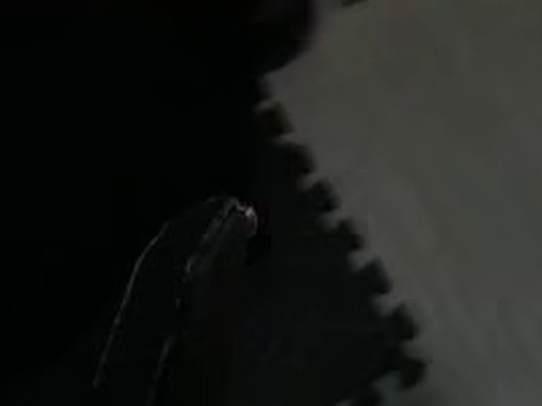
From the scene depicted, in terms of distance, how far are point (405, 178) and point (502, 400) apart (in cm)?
26.3

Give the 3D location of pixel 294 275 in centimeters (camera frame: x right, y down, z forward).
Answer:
(2.7, 7.8, 91.3)

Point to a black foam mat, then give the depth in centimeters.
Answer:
[308, 338], 88.3 centimeters

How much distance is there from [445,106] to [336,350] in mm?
311

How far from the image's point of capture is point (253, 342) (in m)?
0.891

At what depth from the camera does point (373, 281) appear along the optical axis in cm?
89.3

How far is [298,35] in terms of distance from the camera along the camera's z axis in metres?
1.013

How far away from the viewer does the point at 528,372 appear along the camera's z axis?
32.78 inches

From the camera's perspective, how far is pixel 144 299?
84 millimetres

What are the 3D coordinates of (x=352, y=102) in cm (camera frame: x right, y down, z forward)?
(9.9, -12.2, 98.5)

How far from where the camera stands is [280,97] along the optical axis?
39.84 inches

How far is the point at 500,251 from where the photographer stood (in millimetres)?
878

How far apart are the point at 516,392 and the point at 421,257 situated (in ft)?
0.562

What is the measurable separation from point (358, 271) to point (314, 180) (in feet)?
0.396

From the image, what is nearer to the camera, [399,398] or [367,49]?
[399,398]

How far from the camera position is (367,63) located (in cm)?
100.1
